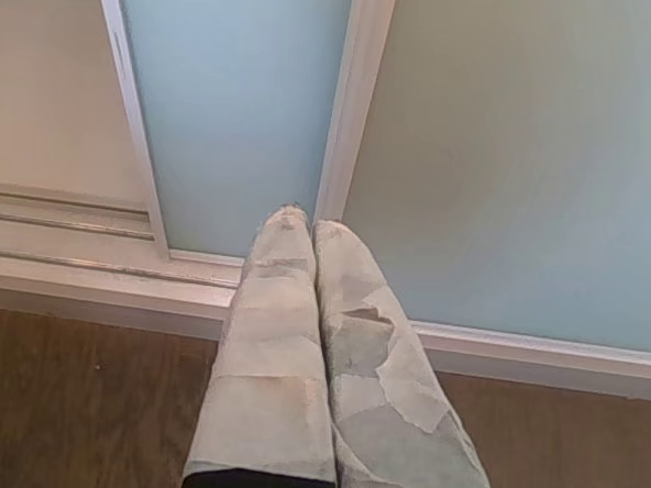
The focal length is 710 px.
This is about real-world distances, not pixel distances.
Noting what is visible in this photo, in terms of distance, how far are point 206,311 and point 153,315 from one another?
67 mm

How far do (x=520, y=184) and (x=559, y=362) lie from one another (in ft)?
0.999

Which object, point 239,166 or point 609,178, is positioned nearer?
point 609,178

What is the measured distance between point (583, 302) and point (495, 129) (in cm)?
25.6

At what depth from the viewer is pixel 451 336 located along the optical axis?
0.702m

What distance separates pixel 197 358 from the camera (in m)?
0.740

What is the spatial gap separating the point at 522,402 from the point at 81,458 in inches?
18.15

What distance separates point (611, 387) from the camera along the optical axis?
76.6 cm

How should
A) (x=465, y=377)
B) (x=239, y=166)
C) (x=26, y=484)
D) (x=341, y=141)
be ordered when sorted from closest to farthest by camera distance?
(x=341, y=141), (x=239, y=166), (x=26, y=484), (x=465, y=377)

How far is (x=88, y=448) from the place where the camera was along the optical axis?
0.683 metres

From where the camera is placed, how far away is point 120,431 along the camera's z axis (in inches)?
27.37

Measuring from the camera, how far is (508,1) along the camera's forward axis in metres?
0.348

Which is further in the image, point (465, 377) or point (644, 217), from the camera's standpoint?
point (465, 377)

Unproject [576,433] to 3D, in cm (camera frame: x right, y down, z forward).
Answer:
(25.8, 19.8, 76.0)

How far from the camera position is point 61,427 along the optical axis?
688mm

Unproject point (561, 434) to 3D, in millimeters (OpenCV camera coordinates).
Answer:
(241, 199, 757)

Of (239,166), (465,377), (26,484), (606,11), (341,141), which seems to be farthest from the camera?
(465,377)

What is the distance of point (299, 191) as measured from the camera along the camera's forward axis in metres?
0.570

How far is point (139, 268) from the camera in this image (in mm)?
702

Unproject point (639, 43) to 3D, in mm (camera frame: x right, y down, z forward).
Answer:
(152, -98, 370)

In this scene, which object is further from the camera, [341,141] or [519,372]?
[519,372]

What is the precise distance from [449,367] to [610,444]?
0.184 meters

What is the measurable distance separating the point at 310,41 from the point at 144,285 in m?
0.358
